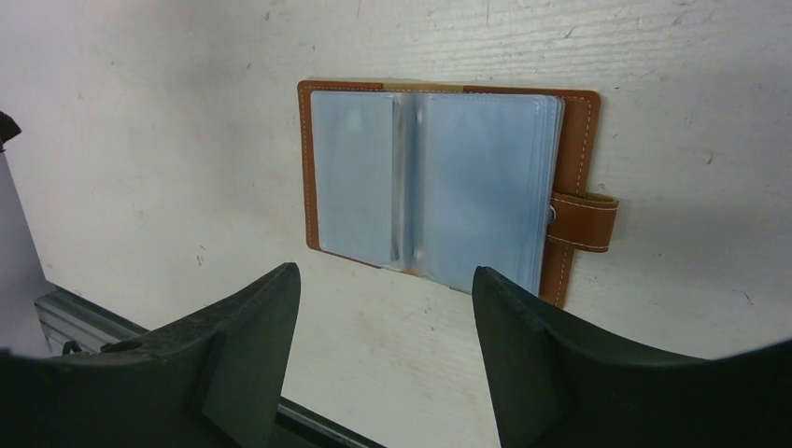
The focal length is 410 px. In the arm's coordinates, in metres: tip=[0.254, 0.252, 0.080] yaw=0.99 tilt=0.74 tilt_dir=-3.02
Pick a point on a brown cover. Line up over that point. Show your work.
Brown cover: at (581, 228)
Going straight down, the gripper lands at: (450, 225)
Error right in the image ≈ 0.058 m
Error up in the image ≈ 0.010 m
Image right, in the arm's axes = (cos(yaw), sin(yaw)) = (cos(0.99), sin(0.99)) = (0.549, 0.836)
Image up, in the arm's axes = (-sin(yaw), cos(yaw)) = (-0.836, 0.549)
Move = error right × image right + error up × image up = 0.058 × (0.549, 0.836) + 0.010 × (-0.836, 0.549) = (0.023, 0.054) m
Goal = tip + move = (0.254, 0.252) + (0.023, 0.054) = (0.277, 0.306) m
Distance to move = √(0.023² + 0.054²) = 0.059 m
Lined up before the move (within 0.02 m)? 0.059 ≥ 0.02, so no
